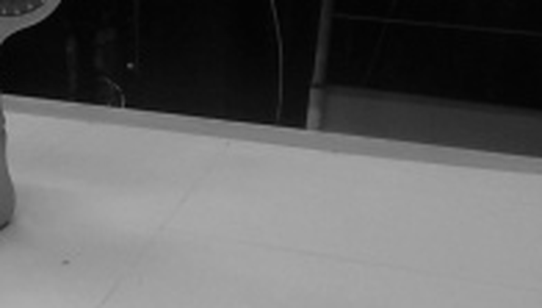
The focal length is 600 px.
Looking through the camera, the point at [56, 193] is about 0.368 m away.
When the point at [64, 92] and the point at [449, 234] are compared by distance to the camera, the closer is the point at [449, 234].
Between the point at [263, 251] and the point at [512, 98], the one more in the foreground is the point at [263, 251].
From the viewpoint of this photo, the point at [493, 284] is 0.303 m away.
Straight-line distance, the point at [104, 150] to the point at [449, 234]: 0.243 m.
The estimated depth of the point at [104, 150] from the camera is 0.434 m.
